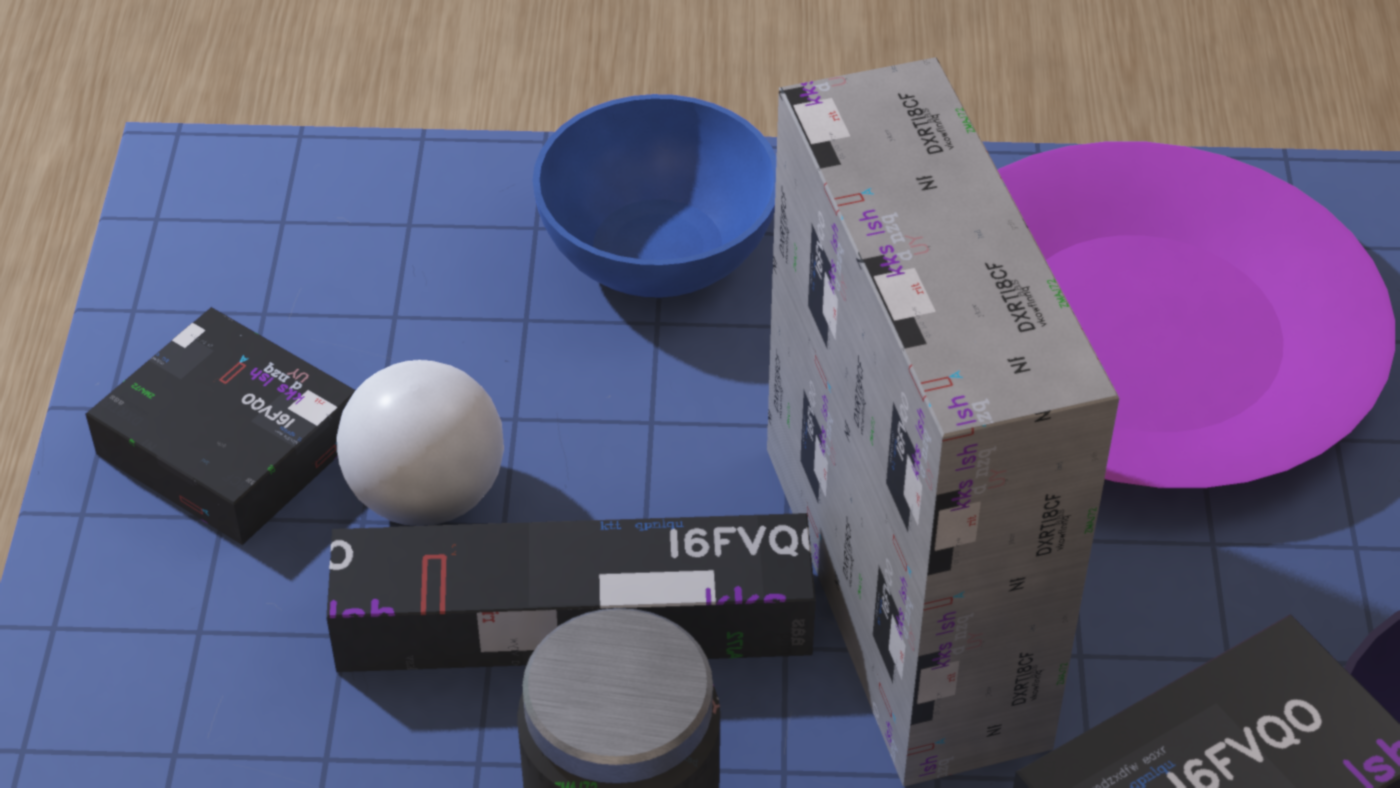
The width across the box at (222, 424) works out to nine centimetres.
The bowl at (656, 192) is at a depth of one hundred fifteen centimetres.
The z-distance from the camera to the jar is eighty-five centimetres.
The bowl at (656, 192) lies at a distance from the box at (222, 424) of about twenty-four centimetres.
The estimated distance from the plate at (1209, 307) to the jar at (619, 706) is thirty-nine centimetres.
